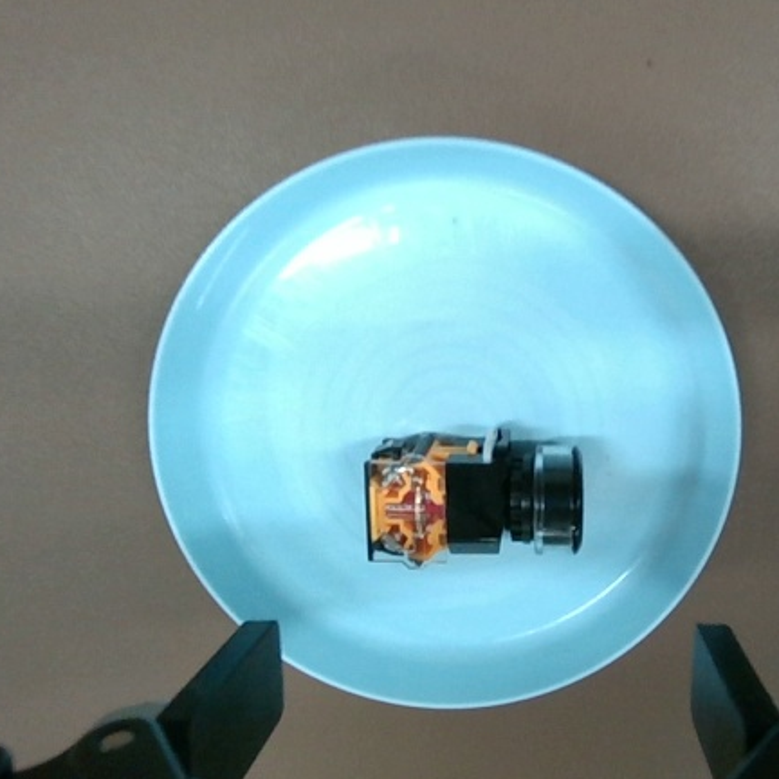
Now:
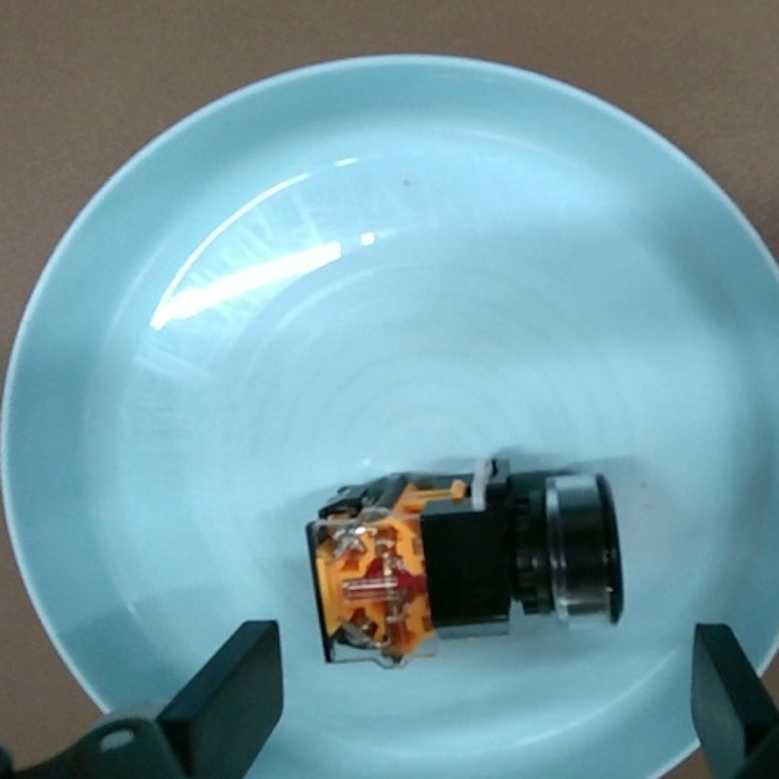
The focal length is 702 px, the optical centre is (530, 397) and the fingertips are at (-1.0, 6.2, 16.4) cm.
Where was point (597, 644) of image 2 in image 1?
[563, 570]
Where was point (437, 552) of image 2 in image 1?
[454, 490]
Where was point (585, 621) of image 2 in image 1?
[554, 549]
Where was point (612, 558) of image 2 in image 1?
[577, 505]
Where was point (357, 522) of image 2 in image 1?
[400, 463]
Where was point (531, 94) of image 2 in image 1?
[547, 171]
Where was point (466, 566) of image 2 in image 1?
[474, 502]
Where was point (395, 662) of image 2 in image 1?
[417, 565]
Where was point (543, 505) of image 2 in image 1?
[532, 465]
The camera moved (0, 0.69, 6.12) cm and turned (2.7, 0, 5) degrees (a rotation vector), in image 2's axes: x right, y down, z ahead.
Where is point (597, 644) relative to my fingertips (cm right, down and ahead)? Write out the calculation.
Match in image 1: (563, 570)
Lens distortion: small
With the camera's turn undone = (563, 570) rotated by (-2.7, 0, -5) degrees = (580, 602)
Disparity in y = 602 - 644 = -42 px
Pixels from centre = 602 - 397 = 205 px
Depth = (focal length * move down - pixels from centre * move ahead) / disparity = (702 * 0.69 - 205 * 6.12) / (-42) = (484.38 - 1254.6) / (-42) = -770.22 / (-42) = 18.3 cm
Right of the camera = (x - centre x) * depth / focal length = (597 - 530) * 18.3 / 702 = 1.7 cm
Down from the camera = (y - centre y) * depth / focal length = (644 - 397) * 18.3 / 702 = 6.4 cm
Offset = (right, down, depth) - fingertips = (1.7, 6.4, 18.3) - (-1.0, 6.2, 16.4) = (2.7, 0.2, 1.9) cm
Between the fingers? no
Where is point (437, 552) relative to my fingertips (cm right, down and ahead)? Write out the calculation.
Match in image 1: (454, 490)
Lens distortion: small
With the camera's turn undone = (454, 490) rotated by (-2.7, 0, -5) degrees = (463, 530)
Disparity in x = 463 - 437 = 26 px
Pixels from centre = 463 - 530 = -67 px
Depth = (focal length * move right - pixels from centre * move ahead) / disparity = (702 * 0 - (-67) * 6.12) / 26 = (0 - (-410.04)) / 26 = 410.04 / 26 = 15.8 cm
Right of the camera = (x - centre x) * depth / focal length = (437 - 530) * 15.8 / 702 = -2.1 cm
Down from the camera = (y - centre y) * depth / focal length = (552 - 397) * 15.8 / 702 = 3.5 cm
Offset = (right, down, depth) - fingertips = (-2.1, 3.5, 15.8) - (-1.0, 6.2, 16.4) = (-1.1, -2.7, -0.6) cm
Between the fingers? no
